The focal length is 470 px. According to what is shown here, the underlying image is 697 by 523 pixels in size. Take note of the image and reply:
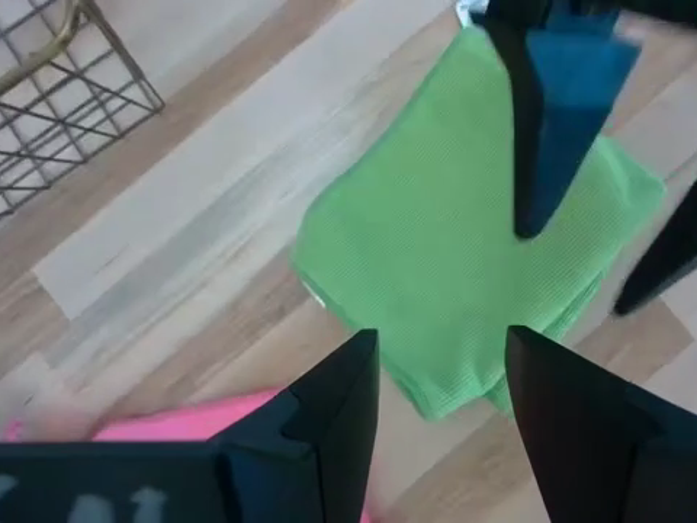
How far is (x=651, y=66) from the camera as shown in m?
0.28

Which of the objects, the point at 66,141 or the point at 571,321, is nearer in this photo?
the point at 571,321

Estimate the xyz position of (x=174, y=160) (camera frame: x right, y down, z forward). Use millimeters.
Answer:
(-111, -65, 318)

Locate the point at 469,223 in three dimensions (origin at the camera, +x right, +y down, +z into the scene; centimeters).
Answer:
(7.7, -2.4, 29.2)

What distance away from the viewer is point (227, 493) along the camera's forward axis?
3.7 centimetres

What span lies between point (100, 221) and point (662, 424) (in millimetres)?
335

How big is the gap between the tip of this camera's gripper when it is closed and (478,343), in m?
0.17

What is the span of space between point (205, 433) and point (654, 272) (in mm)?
268

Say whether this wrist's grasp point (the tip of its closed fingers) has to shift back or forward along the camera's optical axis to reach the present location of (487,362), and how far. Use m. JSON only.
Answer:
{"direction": "forward", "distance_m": 0.153}

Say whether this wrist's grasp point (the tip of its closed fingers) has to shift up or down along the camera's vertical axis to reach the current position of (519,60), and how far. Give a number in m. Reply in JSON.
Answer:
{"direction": "up", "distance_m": 0.081}

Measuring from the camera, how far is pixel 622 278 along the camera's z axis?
0.28 m

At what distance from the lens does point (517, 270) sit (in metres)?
0.28

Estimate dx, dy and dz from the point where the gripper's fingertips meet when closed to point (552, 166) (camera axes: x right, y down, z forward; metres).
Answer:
(0.048, -0.053, 0.047)

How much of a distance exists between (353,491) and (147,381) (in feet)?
0.89

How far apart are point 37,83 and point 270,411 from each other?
35.0 centimetres

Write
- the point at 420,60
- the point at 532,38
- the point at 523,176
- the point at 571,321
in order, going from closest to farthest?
the point at 532,38 < the point at 523,176 < the point at 571,321 < the point at 420,60

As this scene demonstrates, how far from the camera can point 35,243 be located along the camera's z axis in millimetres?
326

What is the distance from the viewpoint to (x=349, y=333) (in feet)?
0.98

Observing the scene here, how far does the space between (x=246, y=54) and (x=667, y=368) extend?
0.34 m

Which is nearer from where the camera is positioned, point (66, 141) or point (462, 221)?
point (462, 221)

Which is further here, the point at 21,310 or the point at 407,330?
the point at 21,310

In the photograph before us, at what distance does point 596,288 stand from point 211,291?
0.790 ft

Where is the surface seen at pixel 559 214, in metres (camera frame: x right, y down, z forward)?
(0.134, -0.030, 0.286)

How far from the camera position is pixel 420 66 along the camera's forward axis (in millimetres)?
303

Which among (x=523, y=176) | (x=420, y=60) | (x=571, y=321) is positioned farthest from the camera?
(x=420, y=60)

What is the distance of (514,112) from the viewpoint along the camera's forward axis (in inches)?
5.95

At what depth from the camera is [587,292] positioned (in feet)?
0.90
